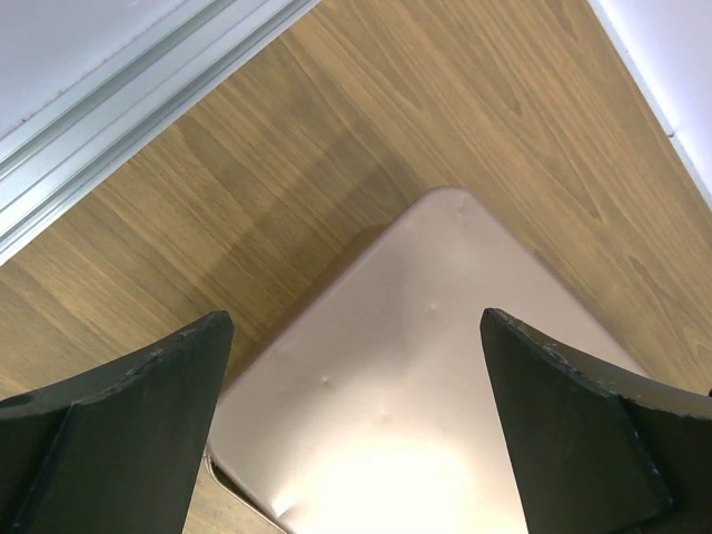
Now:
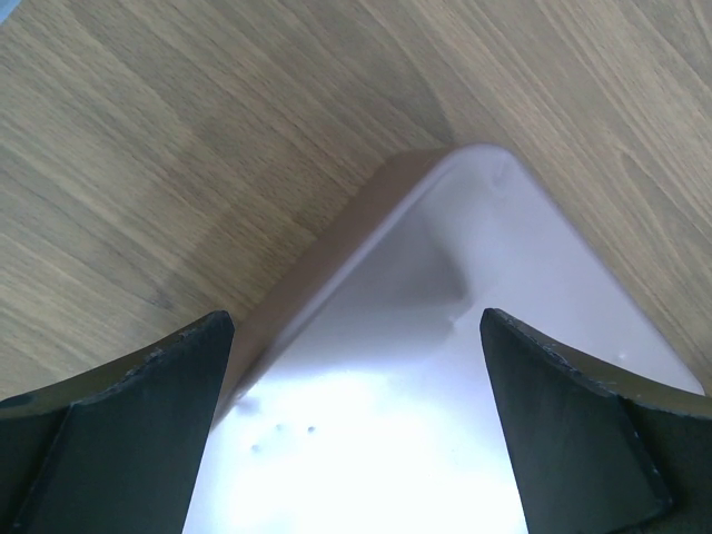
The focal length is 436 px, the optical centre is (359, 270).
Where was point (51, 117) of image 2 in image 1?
[162, 206]
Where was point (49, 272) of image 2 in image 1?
[140, 311]
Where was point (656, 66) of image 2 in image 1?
[551, 194]
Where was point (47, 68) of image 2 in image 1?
[165, 176]
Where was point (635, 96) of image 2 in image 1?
[539, 212]
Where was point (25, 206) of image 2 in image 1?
[133, 264]
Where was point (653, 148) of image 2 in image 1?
[554, 247]
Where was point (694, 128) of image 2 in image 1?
[579, 235]
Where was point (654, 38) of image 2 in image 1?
[548, 177]
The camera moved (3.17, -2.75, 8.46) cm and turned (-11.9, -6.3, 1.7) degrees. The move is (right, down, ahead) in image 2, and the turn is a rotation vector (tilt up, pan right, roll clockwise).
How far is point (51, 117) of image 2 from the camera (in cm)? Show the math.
Match in image 1: (162, 206)
Lens distortion: small
Corrected for the turn = (162, 206) rotated by (11.9, 6.3, -1.7) degrees = (206, 120)
Disparity in x = 206 − 51 = 155 px
Pixels from centre = 206 − 359 = -153 px
Depth = (focal length × move right − pixels from centre × move ahead) / disparity = (436 × 3.17 − (-153) × 8.46) / 155 = (1382.12 − (-1294.38)) / 155 = 2676.5 / 155 = 17.3 cm
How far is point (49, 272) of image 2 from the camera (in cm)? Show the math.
Match in image 1: (140, 311)
Lens distortion: small
Corrected for the turn = (140, 311) rotated by (11.9, 6.3, -1.7) degrees = (197, 226)
Disparity in x = 197 − 49 = 148 px
Pixels from centre = 197 − 359 = -162 px
Depth = (focal length × move right − pixels from centre × move ahead) / disparity = (436 × 3.17 − (-162) × 8.46) / 148 = (1382.12 − (-1370.52)) / 148 = 2752.64 / 148 = 18.6 cm
